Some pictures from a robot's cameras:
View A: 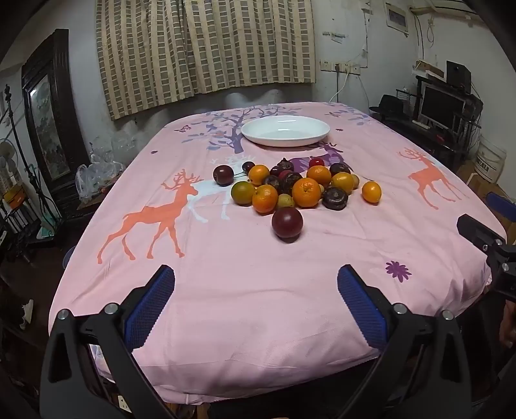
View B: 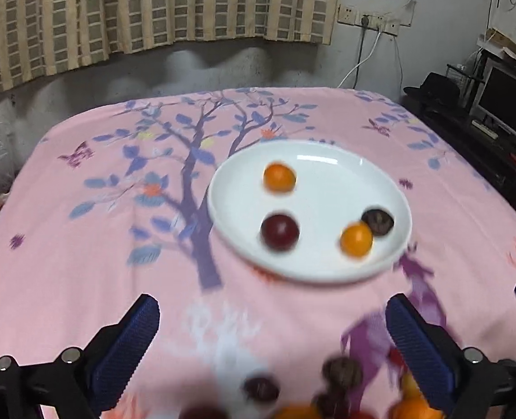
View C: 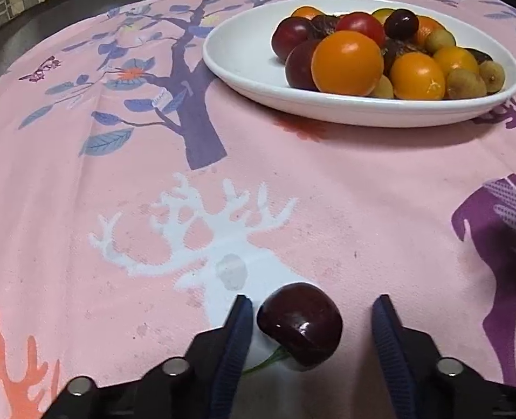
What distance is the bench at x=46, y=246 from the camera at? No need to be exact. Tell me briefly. The depth is 6 inches.
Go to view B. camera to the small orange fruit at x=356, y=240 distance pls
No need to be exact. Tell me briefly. I'd say 11 inches.
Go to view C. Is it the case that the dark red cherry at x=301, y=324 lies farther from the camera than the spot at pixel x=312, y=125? No.
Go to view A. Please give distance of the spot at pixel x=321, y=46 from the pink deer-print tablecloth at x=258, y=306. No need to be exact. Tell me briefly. Best guess: 60 inches.
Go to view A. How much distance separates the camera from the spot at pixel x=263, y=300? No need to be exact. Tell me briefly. 8 inches, roughly.
